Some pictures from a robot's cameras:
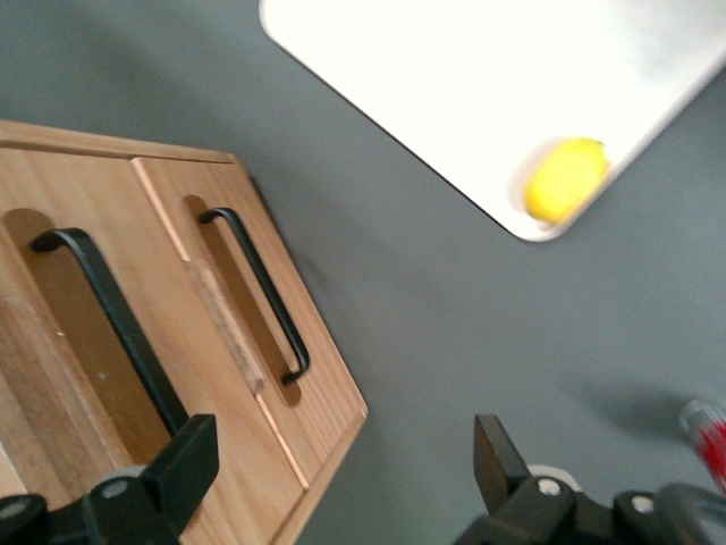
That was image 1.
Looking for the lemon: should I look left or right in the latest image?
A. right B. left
A
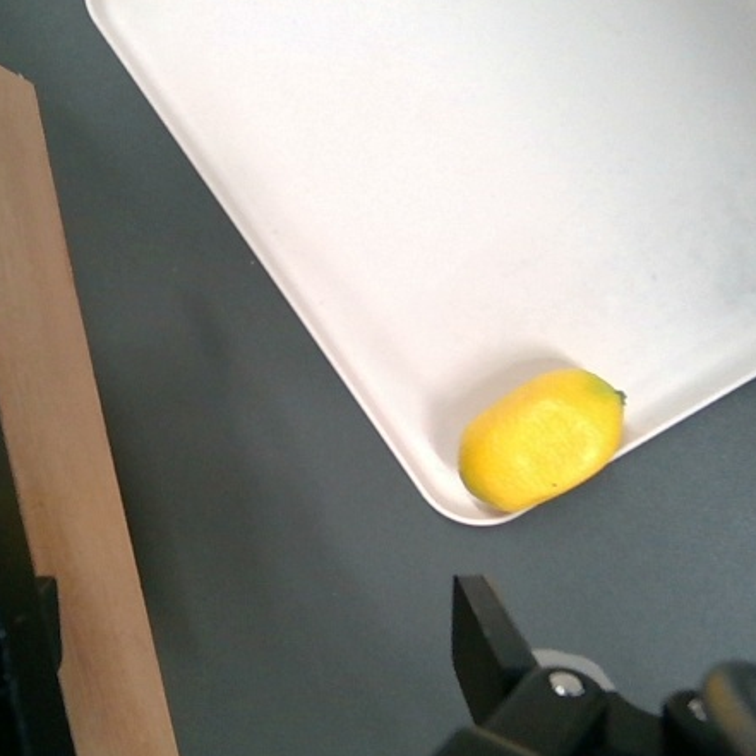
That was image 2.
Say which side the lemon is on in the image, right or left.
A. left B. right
B
